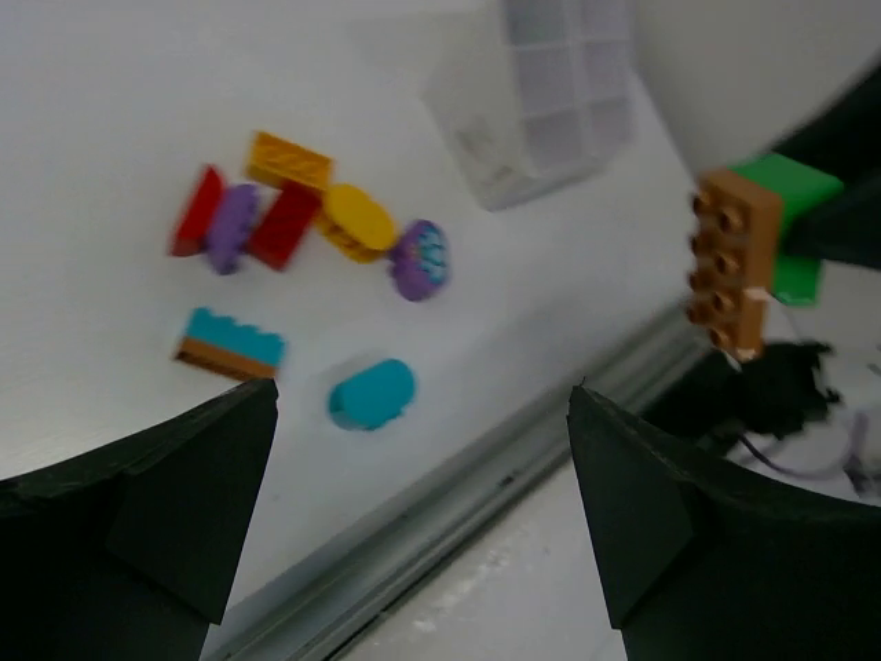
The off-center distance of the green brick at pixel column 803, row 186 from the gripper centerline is 5 inches to the right.
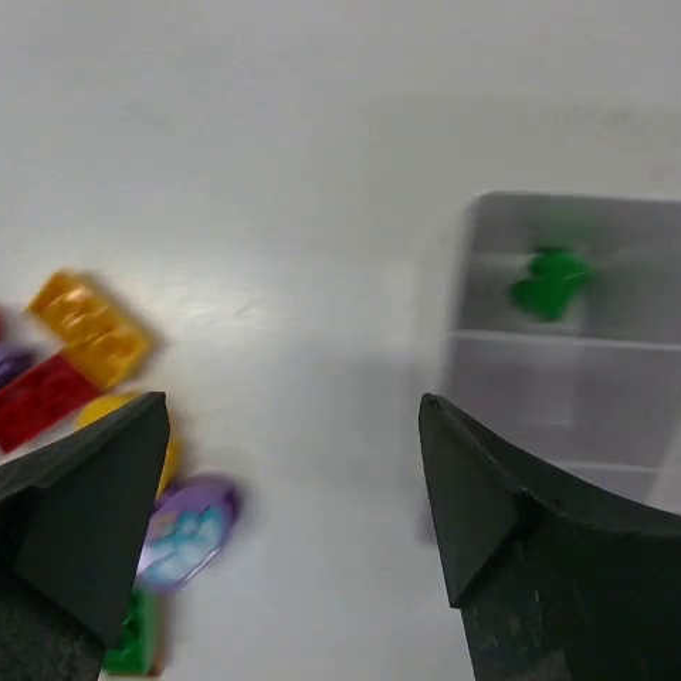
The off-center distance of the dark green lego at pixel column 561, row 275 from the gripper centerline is 5 inches to the right.
